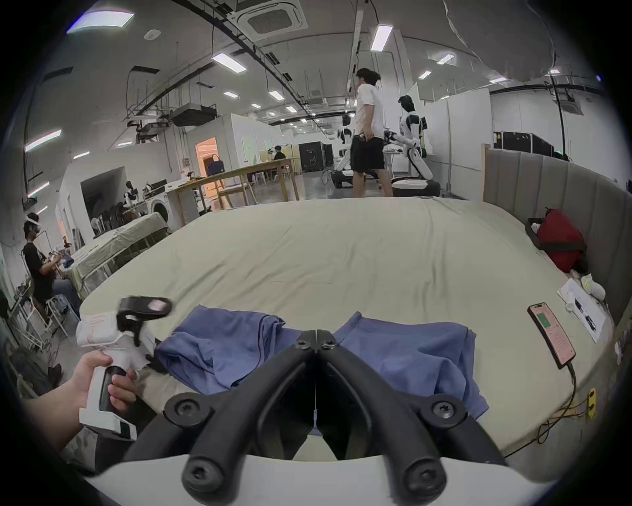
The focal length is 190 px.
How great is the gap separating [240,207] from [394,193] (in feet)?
6.405

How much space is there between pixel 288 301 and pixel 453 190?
3.386 m

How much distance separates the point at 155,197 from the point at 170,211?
1.203 feet

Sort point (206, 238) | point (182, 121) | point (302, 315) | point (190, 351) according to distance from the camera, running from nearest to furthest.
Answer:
1. point (190, 351)
2. point (302, 315)
3. point (206, 238)
4. point (182, 121)

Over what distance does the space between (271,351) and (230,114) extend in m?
7.676

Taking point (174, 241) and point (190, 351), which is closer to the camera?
point (190, 351)

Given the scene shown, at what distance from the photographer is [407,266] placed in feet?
1.323

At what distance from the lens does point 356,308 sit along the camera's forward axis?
0.316 metres

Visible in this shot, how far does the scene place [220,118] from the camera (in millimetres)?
5142

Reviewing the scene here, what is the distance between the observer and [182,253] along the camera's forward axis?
0.637 m

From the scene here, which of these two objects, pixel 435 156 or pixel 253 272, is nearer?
pixel 253 272

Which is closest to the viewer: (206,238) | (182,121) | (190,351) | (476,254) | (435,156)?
(190,351)

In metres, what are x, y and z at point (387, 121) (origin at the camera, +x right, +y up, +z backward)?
(2.075, 3.816, -4.295)

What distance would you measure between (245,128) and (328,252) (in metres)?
7.893

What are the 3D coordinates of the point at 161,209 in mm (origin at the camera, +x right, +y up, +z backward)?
(-2231, 642, -2054)

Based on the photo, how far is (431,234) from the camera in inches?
20.85

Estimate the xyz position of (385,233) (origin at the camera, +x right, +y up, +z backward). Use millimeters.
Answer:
(224, 64, -572)

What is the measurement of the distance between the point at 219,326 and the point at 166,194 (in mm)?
2657

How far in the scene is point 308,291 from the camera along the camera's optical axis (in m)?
0.373

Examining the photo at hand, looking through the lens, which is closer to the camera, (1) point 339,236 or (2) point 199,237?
(1) point 339,236

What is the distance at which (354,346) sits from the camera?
23.2cm

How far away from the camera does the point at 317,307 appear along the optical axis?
13.03 inches

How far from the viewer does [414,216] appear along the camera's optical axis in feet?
2.220
